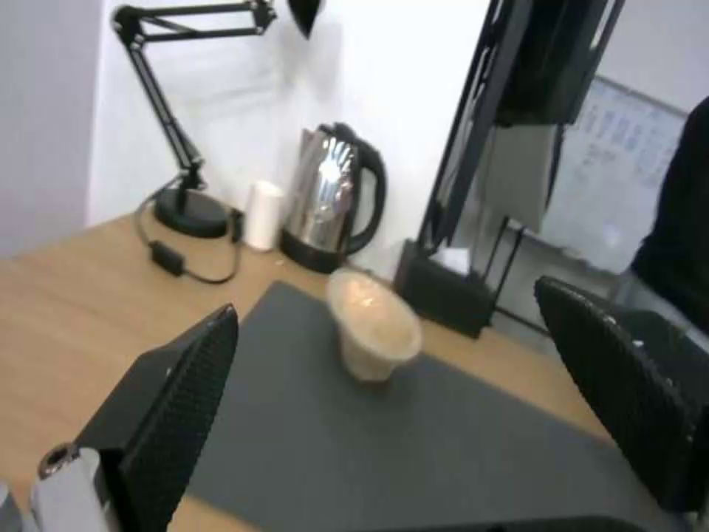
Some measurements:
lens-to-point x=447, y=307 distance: 78.5cm.
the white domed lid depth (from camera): Not visible.
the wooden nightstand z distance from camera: Can't see any wooden nightstand.
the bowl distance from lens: 58.6cm.
